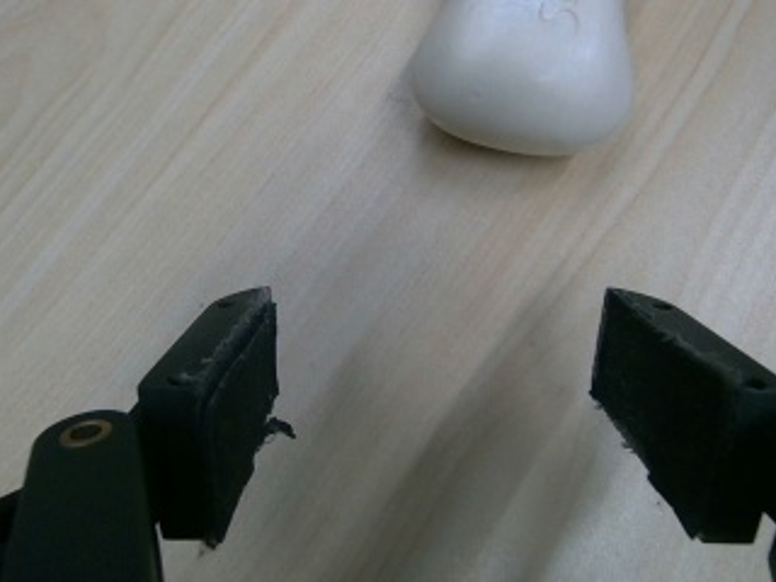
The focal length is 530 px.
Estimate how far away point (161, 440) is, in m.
0.067
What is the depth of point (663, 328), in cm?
8.1
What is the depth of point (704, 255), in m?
0.132
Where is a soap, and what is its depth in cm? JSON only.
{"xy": [527, 73], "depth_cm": 11.4}
